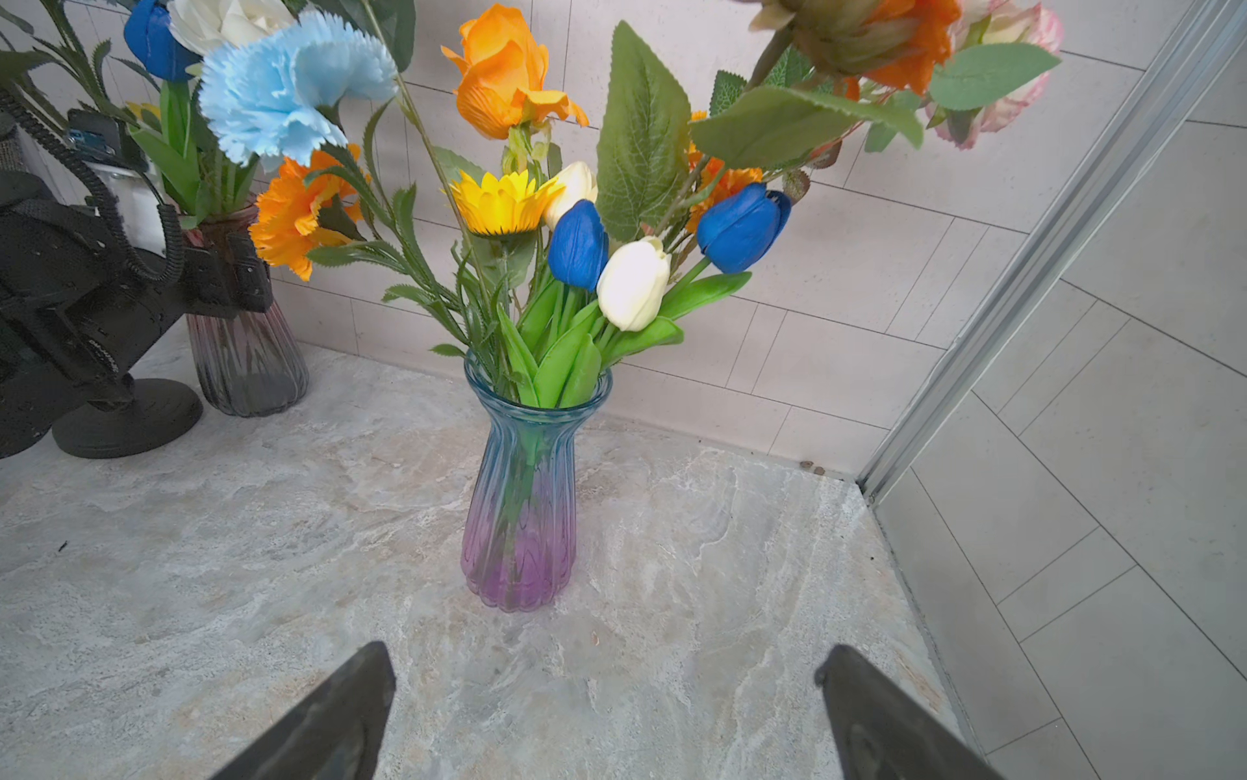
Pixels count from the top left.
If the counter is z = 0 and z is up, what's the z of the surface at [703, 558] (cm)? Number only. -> 0.0
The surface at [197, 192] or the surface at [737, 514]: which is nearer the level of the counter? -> surface at [737, 514]
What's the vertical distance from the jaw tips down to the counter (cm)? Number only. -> 28.7
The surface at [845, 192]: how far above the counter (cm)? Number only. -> 32.2
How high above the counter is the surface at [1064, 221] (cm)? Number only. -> 34.2
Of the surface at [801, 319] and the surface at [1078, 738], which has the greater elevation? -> surface at [801, 319]
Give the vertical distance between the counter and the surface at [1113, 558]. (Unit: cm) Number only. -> 15.5
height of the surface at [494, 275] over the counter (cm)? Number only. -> 26.7
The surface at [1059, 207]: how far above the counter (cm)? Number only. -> 35.2
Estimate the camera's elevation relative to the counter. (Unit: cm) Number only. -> 38.3
